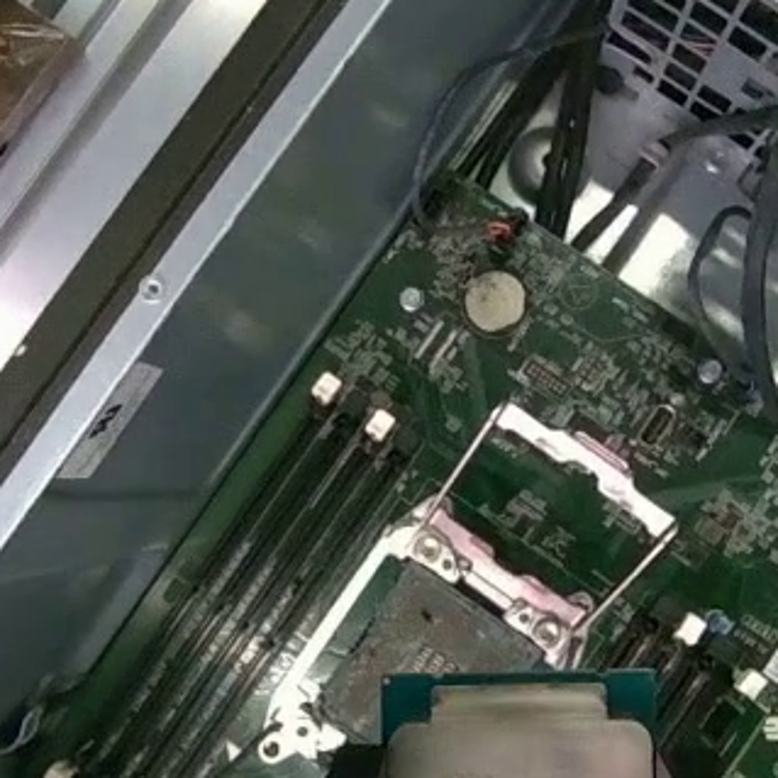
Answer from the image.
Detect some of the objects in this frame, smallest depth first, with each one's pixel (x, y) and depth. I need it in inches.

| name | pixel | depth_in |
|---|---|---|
| black cable bundle | [540, 49] | 11.9 |
| black cable bundle | [481, 162] | 13.4 |

